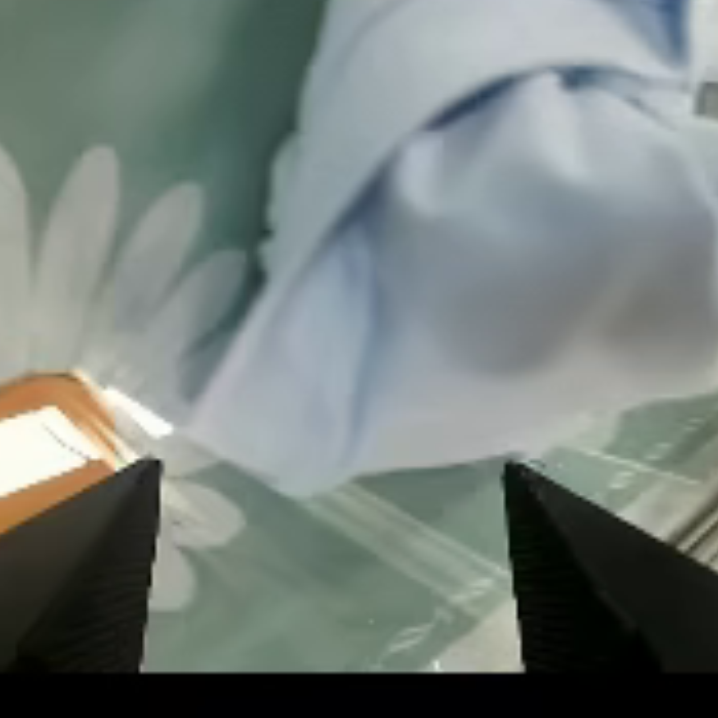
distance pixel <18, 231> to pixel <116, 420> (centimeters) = 4.5
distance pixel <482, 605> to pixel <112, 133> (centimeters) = 23.4
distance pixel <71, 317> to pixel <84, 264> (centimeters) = 1.0
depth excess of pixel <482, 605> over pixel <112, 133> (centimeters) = 17.7
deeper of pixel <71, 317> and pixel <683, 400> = pixel <683, 400>
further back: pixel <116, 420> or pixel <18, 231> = pixel <116, 420>
